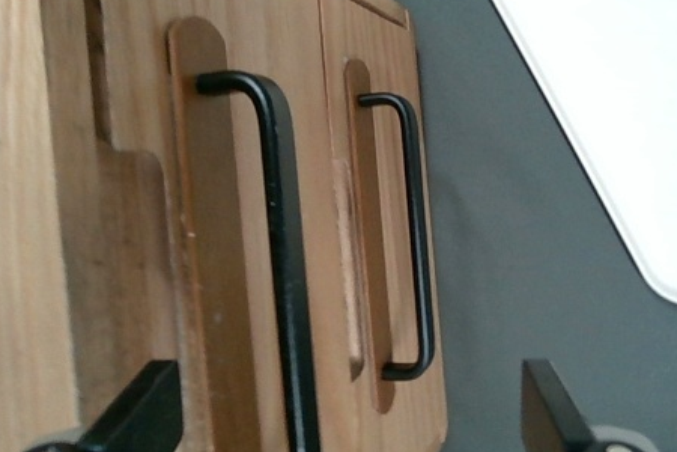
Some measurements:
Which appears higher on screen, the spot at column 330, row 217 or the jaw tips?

The spot at column 330, row 217 is higher in the shot.

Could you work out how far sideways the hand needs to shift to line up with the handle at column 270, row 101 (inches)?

1.1 inches left, more or less.

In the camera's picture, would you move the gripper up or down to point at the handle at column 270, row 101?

Up, in the image.

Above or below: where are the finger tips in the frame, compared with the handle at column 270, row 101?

In the frame, the finger tips are below the handle at column 270, row 101.

